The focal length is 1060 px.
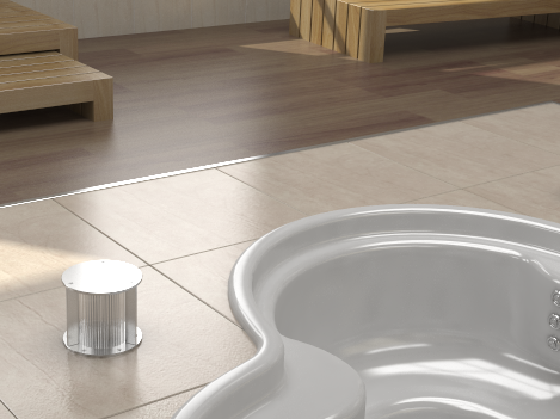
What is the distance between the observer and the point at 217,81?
395cm

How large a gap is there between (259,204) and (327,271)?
28 cm

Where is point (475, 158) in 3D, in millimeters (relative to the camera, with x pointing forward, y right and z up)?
(3212, 596, 157)

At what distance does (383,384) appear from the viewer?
8.85ft

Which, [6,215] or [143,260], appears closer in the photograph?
[143,260]

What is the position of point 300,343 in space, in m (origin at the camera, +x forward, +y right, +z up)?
(2.16, 0.04, -0.27)

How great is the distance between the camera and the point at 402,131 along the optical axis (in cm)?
344

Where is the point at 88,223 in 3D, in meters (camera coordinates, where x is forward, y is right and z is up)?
(2.59, -0.46, -0.03)

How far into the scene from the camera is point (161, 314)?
7.04 feet

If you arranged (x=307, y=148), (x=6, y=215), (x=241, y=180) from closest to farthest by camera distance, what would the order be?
(x=6, y=215), (x=241, y=180), (x=307, y=148)

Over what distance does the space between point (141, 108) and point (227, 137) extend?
1.39 ft

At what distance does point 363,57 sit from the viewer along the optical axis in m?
4.38

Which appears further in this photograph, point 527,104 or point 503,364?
point 527,104

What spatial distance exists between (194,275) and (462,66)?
93.7 inches

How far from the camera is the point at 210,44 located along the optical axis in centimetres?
454

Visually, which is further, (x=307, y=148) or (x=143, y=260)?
(x=307, y=148)

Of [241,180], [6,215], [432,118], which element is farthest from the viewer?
[432,118]

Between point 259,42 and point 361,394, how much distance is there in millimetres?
2866

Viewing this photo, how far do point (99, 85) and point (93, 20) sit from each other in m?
1.28

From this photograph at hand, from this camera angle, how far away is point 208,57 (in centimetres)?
431

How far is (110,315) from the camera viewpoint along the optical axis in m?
1.98

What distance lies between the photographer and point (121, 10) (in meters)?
4.61

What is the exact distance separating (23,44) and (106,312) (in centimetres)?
186
